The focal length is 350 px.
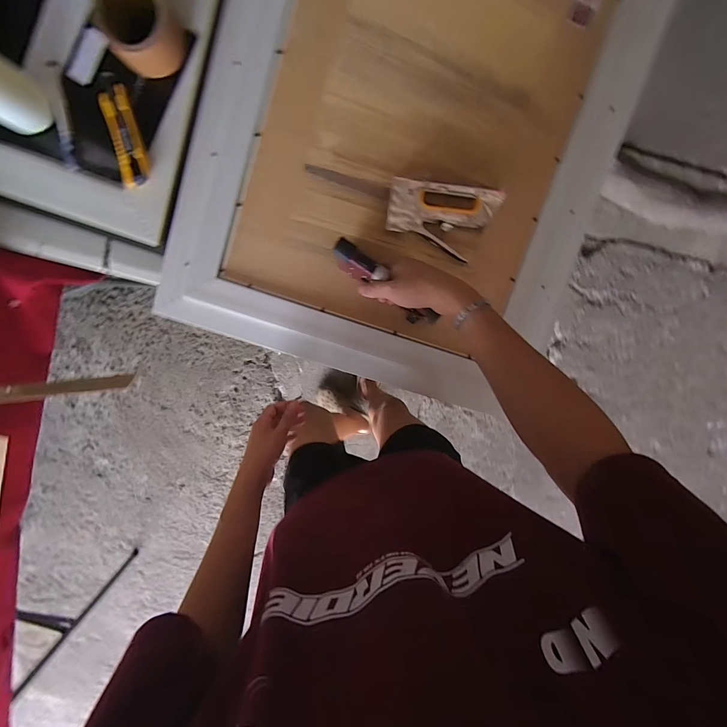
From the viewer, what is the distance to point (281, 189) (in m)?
0.531

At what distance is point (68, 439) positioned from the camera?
1343 millimetres

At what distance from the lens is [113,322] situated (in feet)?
4.151

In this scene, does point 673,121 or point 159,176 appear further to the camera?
point 673,121

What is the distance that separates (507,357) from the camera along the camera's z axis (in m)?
0.375

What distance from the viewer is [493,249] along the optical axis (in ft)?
1.852

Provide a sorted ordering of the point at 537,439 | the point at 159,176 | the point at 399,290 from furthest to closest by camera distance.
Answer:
the point at 159,176, the point at 399,290, the point at 537,439

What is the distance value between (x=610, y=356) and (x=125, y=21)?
1669 mm

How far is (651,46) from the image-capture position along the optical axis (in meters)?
0.525

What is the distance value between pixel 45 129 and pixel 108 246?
0.166m

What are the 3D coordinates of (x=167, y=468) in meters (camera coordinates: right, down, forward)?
(-0.772, 0.414, 1.359)

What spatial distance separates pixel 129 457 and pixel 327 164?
4.442 ft

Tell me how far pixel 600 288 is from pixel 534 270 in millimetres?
1026

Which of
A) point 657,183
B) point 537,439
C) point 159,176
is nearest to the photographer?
point 537,439

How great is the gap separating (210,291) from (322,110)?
1.060 feet

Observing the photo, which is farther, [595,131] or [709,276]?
[709,276]

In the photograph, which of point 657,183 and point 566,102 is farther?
point 657,183

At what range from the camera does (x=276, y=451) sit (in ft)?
1.674

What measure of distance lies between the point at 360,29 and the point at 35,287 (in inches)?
26.60

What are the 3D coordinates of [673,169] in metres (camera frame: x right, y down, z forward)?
(1.130, -0.708, 1.261)

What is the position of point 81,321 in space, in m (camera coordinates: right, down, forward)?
(-1.025, -0.154, 1.256)

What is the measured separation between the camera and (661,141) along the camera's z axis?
1.392m

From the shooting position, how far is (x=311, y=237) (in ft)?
1.787
